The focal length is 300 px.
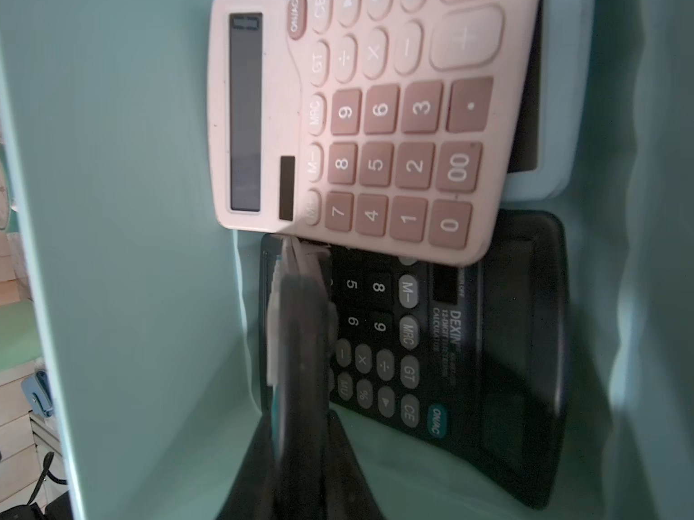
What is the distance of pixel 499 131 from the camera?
0.333ft

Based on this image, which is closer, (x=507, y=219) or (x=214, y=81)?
(x=507, y=219)

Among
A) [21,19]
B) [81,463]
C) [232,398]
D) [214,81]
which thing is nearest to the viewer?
[21,19]

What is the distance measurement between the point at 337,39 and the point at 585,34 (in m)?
0.081

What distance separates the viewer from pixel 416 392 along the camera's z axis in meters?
0.145

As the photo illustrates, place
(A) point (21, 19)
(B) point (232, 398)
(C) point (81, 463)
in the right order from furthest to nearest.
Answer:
(B) point (232, 398), (C) point (81, 463), (A) point (21, 19)

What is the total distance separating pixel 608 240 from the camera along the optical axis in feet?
0.408

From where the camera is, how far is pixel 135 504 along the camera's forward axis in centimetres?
13.2

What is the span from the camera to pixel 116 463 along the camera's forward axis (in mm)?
124

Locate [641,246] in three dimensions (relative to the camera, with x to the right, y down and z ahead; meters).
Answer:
(0.096, -0.004, 0.117)

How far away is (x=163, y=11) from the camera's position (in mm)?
131

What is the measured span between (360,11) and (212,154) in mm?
98

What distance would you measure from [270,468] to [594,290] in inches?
5.15

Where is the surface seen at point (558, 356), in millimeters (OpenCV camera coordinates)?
(71, 30, 117)

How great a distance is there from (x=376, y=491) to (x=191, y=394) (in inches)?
4.08

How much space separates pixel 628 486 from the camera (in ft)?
0.430

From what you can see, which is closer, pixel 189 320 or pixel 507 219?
pixel 507 219

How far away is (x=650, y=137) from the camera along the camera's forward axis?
0.361ft

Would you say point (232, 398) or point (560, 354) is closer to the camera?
point (560, 354)

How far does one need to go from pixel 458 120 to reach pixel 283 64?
83 millimetres

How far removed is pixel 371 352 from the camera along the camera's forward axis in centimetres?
15.2

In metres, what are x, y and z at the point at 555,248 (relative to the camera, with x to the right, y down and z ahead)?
(0.069, -0.004, 0.115)

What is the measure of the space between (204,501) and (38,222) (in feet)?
0.516
